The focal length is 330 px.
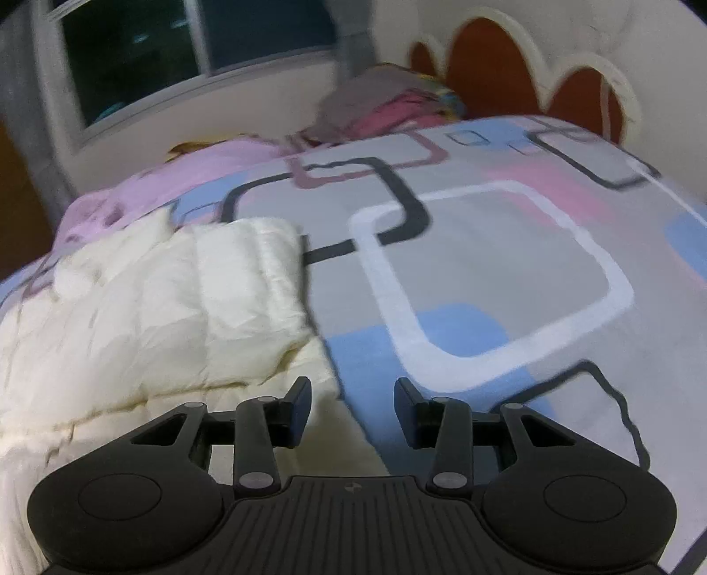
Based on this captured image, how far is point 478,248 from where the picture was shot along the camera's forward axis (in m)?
0.321

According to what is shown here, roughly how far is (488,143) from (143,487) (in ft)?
2.205

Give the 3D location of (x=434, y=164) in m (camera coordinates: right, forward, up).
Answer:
(0.126, 0.483, 0.227)

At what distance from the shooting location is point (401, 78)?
121.7cm

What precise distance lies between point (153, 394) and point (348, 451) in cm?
16.0

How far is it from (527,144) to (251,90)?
1496 mm

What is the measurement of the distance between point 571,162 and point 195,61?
1757 millimetres

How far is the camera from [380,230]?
36.0 centimetres

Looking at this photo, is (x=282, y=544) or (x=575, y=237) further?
(x=575, y=237)

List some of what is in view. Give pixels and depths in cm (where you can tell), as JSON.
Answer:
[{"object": "bed", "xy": [508, 266], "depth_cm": 29.9}, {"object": "cream quilted garment", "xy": [177, 301]}]

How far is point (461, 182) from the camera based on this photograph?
1.428ft

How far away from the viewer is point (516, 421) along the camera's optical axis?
79 millimetres

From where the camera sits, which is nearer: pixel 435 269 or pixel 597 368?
pixel 597 368

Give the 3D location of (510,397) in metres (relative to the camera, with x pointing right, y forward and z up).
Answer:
(0.109, 0.210, -0.062)

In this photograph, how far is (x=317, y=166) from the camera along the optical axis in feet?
1.718

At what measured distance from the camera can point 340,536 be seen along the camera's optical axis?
0.149 feet

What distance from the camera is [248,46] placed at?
1.274m

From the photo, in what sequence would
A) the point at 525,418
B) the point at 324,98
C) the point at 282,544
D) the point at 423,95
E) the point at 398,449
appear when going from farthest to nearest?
the point at 324,98 > the point at 423,95 > the point at 398,449 > the point at 525,418 > the point at 282,544
